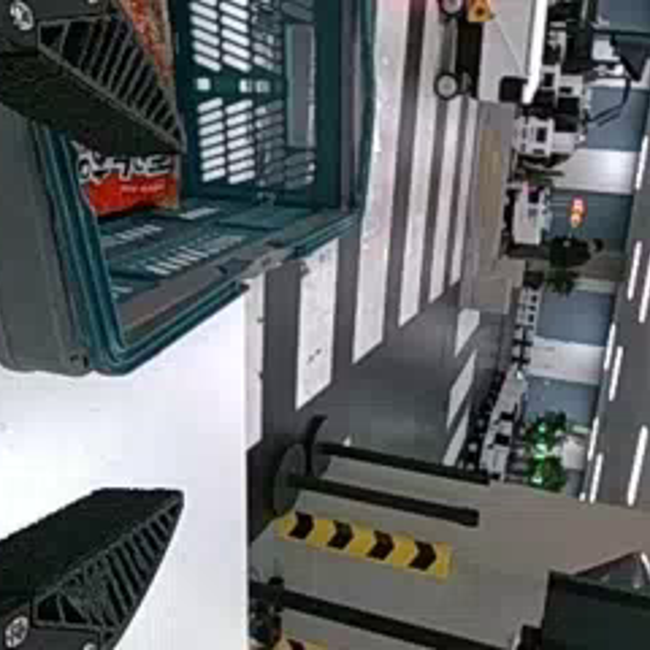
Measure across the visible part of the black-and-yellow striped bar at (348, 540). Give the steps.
Actual size ≈ 80.1 cm
Opposite edges: (277, 524), (451, 564)
Size in pixels = √((451 - 277)² + (564 - 524)²) = 179 px
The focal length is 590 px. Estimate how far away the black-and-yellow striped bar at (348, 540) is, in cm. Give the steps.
Depth = focal length · actual size / size in pixels = 590 · 80.1 / 179 = 264.0 cm
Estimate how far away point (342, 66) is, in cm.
43.0
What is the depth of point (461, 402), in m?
8.340
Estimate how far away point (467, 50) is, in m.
4.161
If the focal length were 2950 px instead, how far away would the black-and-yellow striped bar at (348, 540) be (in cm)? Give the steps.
Depth = focal length · actual size / size in pixels = 2950 · 80.1 / 179 = 1320.1 cm
